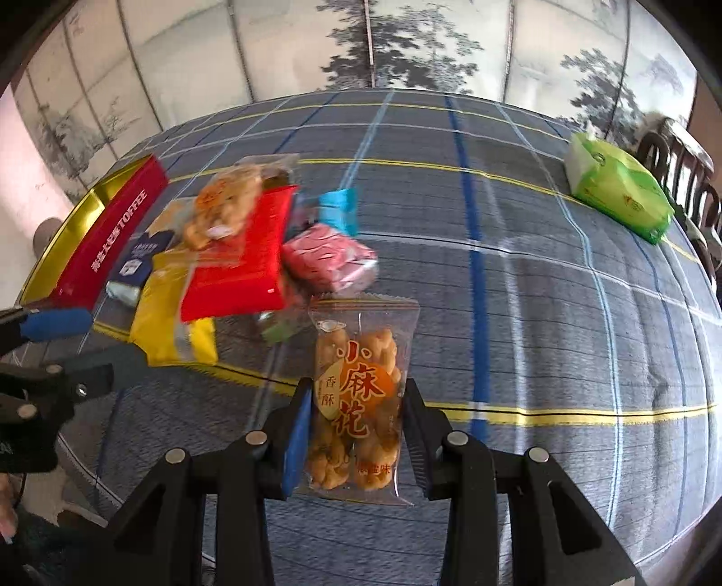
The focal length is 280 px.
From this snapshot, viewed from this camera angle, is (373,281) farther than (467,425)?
Yes

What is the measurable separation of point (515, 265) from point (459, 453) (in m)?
0.138

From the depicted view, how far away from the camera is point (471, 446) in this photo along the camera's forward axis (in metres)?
0.070

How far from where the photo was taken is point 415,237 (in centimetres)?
17.8

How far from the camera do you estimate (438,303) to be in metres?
0.150

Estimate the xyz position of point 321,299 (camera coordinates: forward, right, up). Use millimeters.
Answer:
(135, -17, 6)

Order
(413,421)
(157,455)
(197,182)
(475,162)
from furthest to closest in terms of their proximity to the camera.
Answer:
(197,182), (475,162), (157,455), (413,421)

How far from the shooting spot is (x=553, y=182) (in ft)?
0.710

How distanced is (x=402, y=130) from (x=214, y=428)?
1.140 feet

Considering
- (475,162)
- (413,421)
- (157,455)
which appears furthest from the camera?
(475,162)

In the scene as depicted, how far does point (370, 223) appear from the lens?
18.9cm

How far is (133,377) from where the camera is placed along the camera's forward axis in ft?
0.288

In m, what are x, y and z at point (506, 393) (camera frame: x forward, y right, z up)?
(0.118, 0.074, -0.040)

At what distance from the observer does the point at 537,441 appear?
0.103 meters

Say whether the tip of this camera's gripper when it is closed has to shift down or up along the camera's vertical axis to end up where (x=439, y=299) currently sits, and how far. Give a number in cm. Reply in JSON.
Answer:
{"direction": "up", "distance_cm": 4.4}

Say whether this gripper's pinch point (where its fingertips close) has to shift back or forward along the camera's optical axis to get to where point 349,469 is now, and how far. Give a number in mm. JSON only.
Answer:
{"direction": "back", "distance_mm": 35}

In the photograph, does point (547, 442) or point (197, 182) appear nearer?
point (547, 442)

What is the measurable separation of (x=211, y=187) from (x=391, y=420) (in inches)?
6.70

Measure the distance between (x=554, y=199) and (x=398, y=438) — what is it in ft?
0.837

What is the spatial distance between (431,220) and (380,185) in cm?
5.9

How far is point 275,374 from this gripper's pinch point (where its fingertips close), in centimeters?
4.3

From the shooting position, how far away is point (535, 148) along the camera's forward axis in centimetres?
26.2

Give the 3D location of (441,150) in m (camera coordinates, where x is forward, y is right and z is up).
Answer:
(0.248, 0.092, 0.172)

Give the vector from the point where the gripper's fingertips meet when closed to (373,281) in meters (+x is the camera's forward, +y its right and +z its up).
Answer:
(0.032, 0.009, 0.054)

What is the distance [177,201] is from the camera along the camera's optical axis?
216mm

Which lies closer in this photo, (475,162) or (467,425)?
(467,425)

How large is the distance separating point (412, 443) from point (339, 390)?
3.6 centimetres
